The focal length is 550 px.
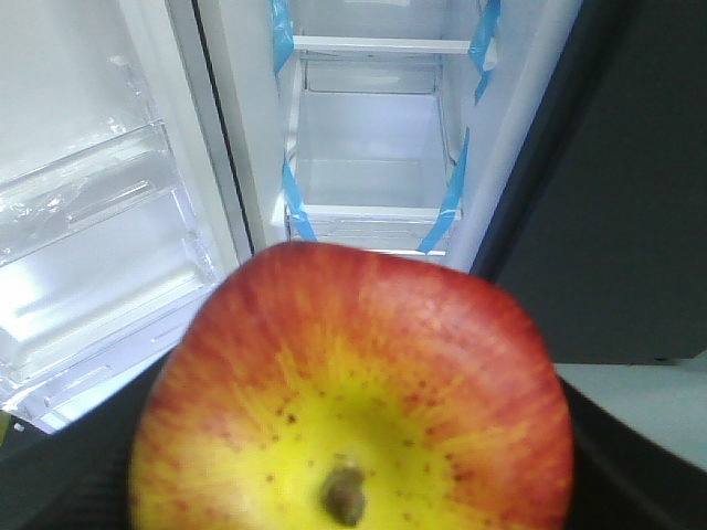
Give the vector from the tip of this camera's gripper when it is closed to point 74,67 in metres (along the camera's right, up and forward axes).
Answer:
(-0.234, 0.180, 0.339)

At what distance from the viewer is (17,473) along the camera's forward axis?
68mm

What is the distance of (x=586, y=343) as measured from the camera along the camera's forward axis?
108.6 cm

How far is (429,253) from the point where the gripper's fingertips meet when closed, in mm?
875

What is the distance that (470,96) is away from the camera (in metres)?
0.892

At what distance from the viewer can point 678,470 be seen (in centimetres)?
7.3

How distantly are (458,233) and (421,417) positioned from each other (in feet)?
2.891

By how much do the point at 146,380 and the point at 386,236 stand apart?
879 mm

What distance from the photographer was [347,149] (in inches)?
50.10

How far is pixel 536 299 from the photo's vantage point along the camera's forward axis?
0.931 m

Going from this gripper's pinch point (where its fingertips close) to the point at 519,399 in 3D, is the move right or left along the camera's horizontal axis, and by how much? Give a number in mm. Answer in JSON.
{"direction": "right", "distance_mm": 23}

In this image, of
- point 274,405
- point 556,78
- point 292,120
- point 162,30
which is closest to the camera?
point 274,405

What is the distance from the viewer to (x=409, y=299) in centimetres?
8.3

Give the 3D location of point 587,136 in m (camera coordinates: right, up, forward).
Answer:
(0.261, 0.125, 0.617)

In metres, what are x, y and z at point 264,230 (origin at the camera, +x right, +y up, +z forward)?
(-0.146, 0.027, 0.886)

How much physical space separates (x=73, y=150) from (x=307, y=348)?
513 mm

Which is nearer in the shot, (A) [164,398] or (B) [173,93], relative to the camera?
(A) [164,398]

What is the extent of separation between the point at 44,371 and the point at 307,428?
725 mm

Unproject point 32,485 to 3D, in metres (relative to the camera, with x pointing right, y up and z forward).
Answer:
(-0.038, -0.028, 0.065)

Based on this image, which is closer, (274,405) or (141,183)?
(274,405)

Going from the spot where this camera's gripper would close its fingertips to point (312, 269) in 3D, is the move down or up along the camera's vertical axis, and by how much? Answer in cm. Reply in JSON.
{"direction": "up", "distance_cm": 2.6}

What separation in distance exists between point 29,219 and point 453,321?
48.3 cm

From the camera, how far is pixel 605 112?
586mm

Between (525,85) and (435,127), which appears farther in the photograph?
(435,127)

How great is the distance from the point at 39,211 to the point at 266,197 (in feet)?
1.334

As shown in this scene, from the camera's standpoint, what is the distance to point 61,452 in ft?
0.242

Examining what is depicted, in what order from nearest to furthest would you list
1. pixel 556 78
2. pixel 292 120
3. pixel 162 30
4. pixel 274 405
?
pixel 274 405 → pixel 162 30 → pixel 556 78 → pixel 292 120
